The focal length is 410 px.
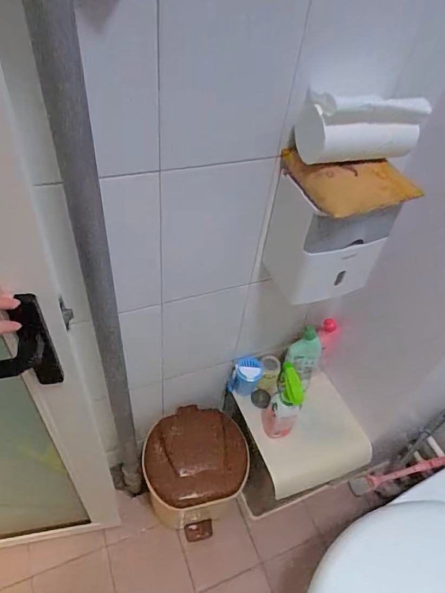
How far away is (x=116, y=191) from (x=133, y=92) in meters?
0.21

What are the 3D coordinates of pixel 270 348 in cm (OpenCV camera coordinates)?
(13.5, 14.7, 114.9)

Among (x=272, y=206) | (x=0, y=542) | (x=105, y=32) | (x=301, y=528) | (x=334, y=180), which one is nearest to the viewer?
(x=105, y=32)

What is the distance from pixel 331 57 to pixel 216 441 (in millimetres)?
889

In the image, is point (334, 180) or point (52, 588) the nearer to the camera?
point (334, 180)

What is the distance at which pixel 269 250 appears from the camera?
33.00 inches

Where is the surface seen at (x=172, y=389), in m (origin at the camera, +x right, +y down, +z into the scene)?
(-0.130, 0.246, 1.075)

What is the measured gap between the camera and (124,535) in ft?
3.84

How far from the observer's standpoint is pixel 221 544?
3.879ft

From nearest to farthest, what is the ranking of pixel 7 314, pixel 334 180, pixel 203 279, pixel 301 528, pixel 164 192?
pixel 7 314
pixel 334 180
pixel 164 192
pixel 203 279
pixel 301 528

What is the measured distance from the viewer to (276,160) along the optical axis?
0.71 meters

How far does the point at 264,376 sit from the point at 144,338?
1.250ft

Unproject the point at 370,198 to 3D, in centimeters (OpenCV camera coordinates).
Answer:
(22.4, -14.8, 61.7)

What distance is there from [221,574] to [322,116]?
1.19 m

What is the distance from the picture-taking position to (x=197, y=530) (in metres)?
1.16

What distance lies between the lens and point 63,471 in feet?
3.97

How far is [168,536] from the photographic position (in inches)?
46.43

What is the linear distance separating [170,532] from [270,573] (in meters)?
0.32

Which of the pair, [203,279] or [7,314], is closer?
[7,314]

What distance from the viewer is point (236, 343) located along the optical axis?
1.08 meters

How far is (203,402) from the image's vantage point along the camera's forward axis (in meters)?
1.16

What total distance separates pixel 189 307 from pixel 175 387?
0.913ft

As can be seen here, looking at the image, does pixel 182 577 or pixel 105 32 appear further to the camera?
pixel 182 577
